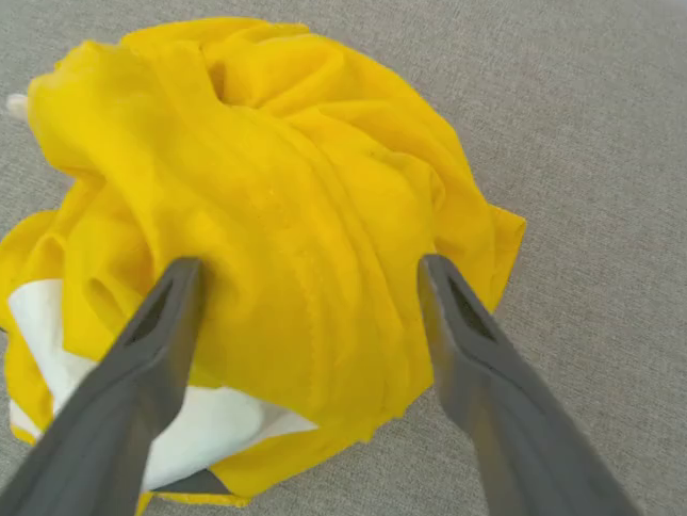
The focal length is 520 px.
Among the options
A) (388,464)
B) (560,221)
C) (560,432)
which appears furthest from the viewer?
(560,221)

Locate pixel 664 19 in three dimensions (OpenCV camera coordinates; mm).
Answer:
(187, -138, 291)

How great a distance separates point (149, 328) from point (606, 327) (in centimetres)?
20.5

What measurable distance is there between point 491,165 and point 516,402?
189 mm

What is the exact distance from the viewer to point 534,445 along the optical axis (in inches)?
2.64

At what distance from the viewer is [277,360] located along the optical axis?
11.4 centimetres

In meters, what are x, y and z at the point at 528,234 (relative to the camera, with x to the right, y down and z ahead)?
(0.083, -0.011, 0.238)

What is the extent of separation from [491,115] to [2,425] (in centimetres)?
24.7

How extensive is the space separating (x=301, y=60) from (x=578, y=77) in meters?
0.18

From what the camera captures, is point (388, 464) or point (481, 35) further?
point (481, 35)

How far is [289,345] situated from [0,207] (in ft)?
0.58

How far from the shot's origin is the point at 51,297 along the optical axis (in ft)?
0.45

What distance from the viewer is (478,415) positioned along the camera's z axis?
0.259 feet

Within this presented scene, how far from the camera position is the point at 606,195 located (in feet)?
0.82

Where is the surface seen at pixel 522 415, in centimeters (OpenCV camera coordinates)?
(2.3, 2.0, 7.1)

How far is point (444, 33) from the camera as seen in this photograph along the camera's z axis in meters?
0.27

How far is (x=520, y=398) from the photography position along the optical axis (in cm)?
7.3

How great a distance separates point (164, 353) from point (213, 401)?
0.185 feet

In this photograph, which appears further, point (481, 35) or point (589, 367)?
point (481, 35)

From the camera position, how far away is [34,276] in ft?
0.47

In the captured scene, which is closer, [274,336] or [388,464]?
[274,336]

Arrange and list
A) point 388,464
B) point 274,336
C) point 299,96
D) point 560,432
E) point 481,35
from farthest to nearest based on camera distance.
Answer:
point 481,35, point 388,464, point 299,96, point 274,336, point 560,432

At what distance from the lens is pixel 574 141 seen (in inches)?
10.13
